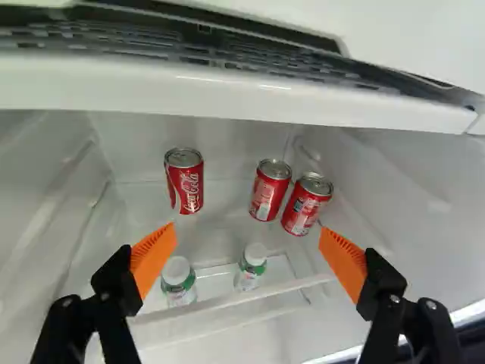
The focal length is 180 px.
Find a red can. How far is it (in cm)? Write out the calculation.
Pixel: (183, 181)
Edge pixels: (183, 148), (183, 214)
Size in the image = 214 - 148 = 66 px
True size: about 10.9 cm
Depth = focal length * true size / size in the image = 180 * 10.9 / 66 = 29.7 cm
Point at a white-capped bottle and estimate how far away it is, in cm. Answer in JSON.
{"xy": [178, 280], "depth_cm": 27.1}
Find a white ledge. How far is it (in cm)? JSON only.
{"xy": [228, 91], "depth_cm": 6.9}
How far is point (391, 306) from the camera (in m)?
0.099
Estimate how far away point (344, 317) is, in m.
0.316
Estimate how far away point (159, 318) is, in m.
0.196
